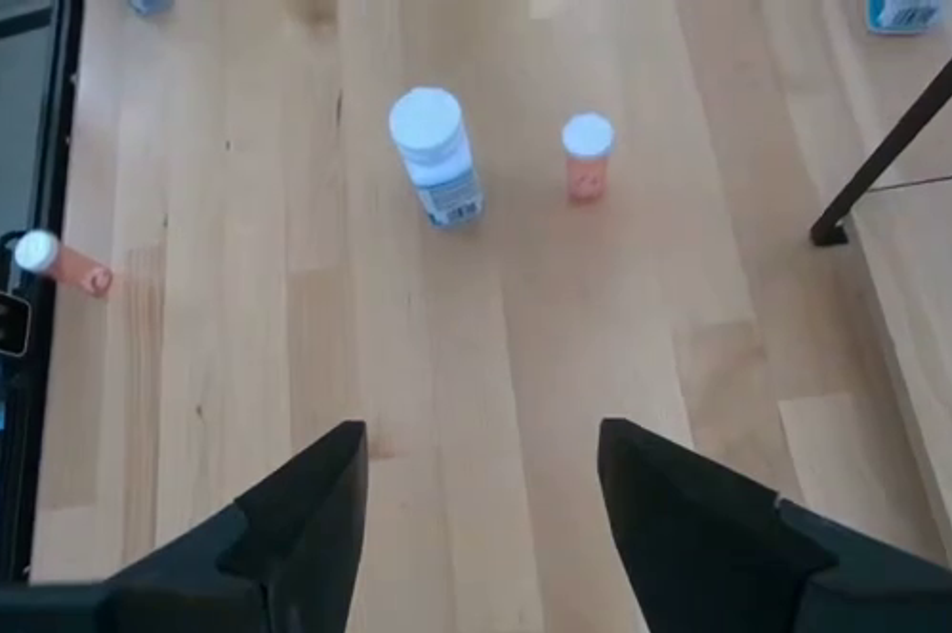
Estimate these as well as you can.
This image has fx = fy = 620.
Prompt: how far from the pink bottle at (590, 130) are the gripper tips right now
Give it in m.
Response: 0.272 meters

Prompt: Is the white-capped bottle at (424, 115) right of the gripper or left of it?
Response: left

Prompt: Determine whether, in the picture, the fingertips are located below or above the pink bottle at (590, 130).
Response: below

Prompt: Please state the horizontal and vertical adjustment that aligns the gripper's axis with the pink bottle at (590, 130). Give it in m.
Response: 0.077 meters to the right and 0.045 meters up

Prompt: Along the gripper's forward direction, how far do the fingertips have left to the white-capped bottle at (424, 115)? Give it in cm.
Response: 25.9 centimeters

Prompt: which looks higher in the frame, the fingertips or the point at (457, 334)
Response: the point at (457, 334)

